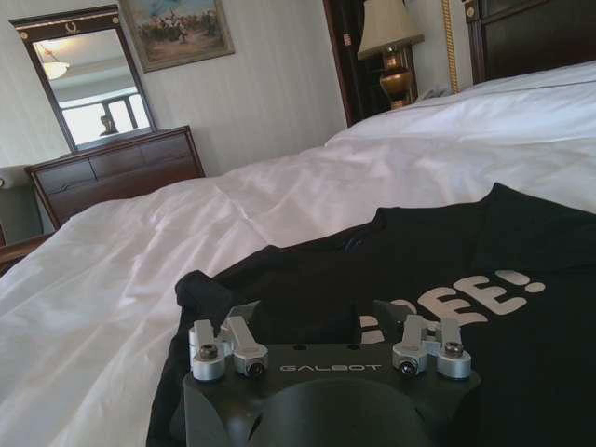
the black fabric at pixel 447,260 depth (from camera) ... 1.2 feet
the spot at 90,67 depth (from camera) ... 9.5 feet
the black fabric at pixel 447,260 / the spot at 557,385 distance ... 0.6 feet
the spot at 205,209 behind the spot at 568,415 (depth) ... 2.1 feet
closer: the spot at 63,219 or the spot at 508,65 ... the spot at 508,65
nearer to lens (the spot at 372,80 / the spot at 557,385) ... the spot at 557,385
